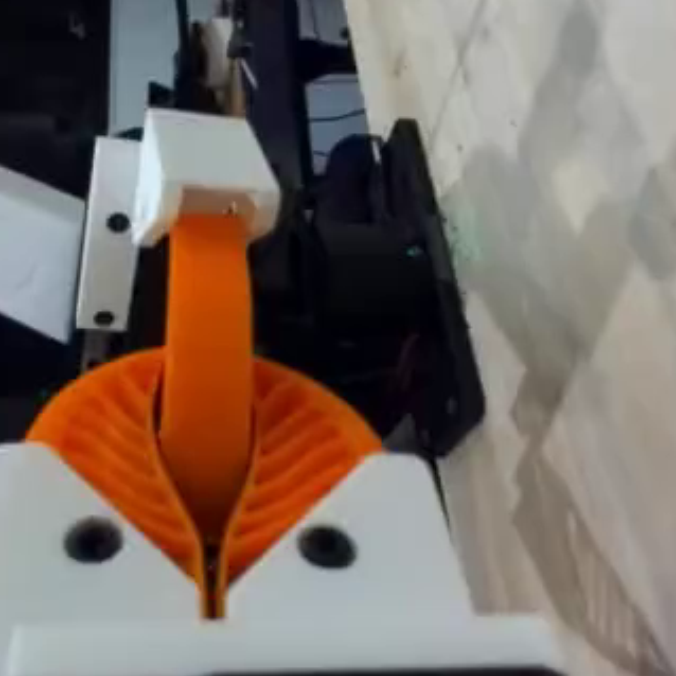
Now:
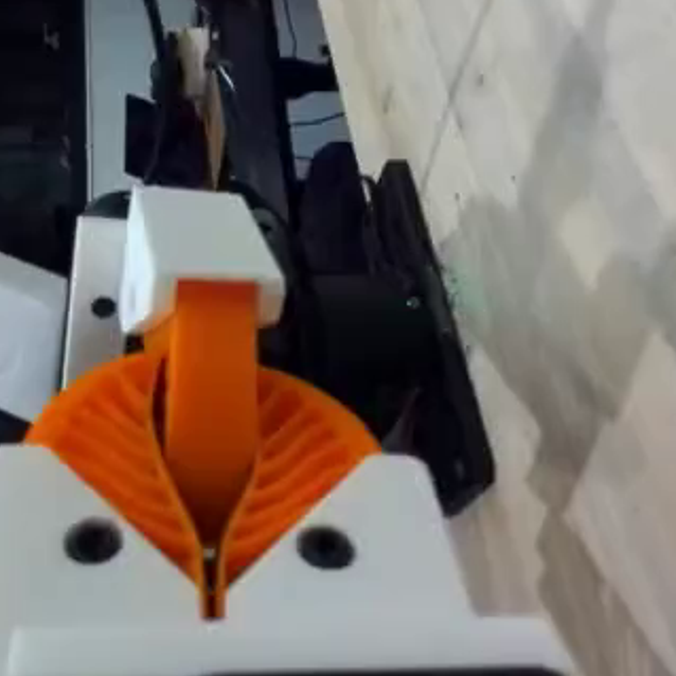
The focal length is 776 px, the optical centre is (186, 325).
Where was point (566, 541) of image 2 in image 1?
[543, 470]
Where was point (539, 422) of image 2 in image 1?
[525, 359]
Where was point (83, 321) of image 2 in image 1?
[99, 238]
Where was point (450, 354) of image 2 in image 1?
[446, 299]
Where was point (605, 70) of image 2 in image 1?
[600, 20]
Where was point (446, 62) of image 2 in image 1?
[456, 24]
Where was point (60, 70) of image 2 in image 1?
[85, 52]
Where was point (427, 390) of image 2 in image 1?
[424, 339]
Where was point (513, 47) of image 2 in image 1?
[519, 5]
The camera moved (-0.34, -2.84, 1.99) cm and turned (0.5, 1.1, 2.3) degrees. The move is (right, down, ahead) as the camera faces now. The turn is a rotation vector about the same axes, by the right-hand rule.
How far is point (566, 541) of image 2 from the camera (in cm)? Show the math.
In image 1: (543, 470)
Lens distortion: small
Without the rotation = (543, 470) rotated by (-0.5, -1.1, -2.3) degrees = (531, 462)
Shift in y = 462 - 541 = -79 px
Pixels from centre = 462 - 325 = 137 px
Depth = (focal length × move down - pixels from centre × move ahead) / shift = (776 × (-2.84) - 137 × 1.99) / (-79) = (-2203.84 - 272.63) / (-79) = -2476.47 / (-79) = 31.3 cm
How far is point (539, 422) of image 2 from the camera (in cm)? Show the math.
In image 1: (525, 359)
Lens distortion: small
Without the rotation = (525, 359) rotated by (-0.5, -1.1, -2.3) degrees = (509, 352)
Shift in y = 352 - 422 = -70 px
Pixels from centre = 352 - 325 = 27 px
Depth = (focal length × move down - pixels from centre × move ahead) / shift = (776 × (-2.84) - 27 × 1.99) / (-70) = (-2203.84 - 53.73) / (-70) = -2257.57 / (-70) = 32.3 cm
